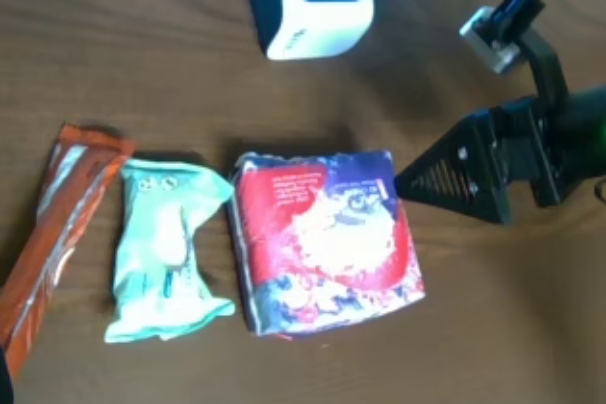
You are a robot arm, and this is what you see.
Prompt: Which direction word would mislead someone about where the bar wrapper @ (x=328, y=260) is relative to the packet @ (x=177, y=193), left or right?
Options: left | right
Response: left

Prompt: If the packet @ (x=177, y=193) were slid straight toward the bar wrapper, would it move left or right across the image?
Options: left | right
Response: right

Prompt: Treating the image as a 2D array with row 0 at the bottom, is the bar wrapper in a lower-numbered row than the packet @ (x=177, y=193)?
Options: no | yes
Response: yes

